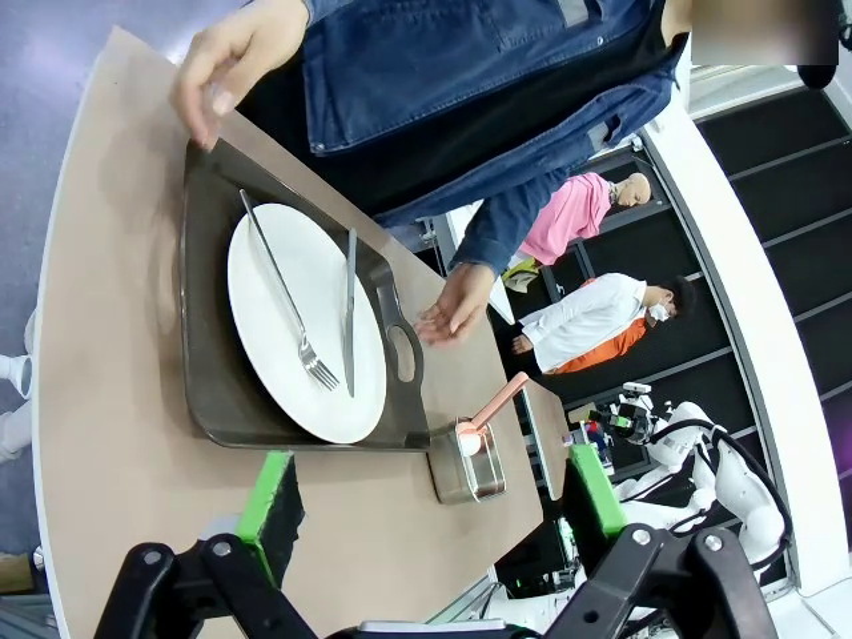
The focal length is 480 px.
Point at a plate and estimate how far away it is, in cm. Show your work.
Position in the image: (312, 262)
Opposite edges: (255, 208), (357, 441)
Span in pixels = sqrt((357 - 255)**2 + (441 - 208)**2) = 254 px
True span ~ 24.8 cm
Depth = focal length * true span / span in pixels = 480 * 24.8 / 254 = 46.9 cm
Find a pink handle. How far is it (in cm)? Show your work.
Position in the image: (522, 378)
Opposite edges: (470, 428), (526, 374)
Span in pixels = sqrt((526 - 470)**2 + (428 - 374)**2) = 78 px
True span ~ 11.3 cm
Depth = focal length * true span / span in pixels = 480 * 11.3 / 78 = 69.5 cm
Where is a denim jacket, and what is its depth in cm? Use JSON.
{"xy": [389, 63], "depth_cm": 56.2}
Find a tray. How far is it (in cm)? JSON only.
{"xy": [232, 406], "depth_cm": 35.0}
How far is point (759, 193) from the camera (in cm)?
356.8
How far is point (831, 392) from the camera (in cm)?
311.0
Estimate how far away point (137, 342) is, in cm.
28.9
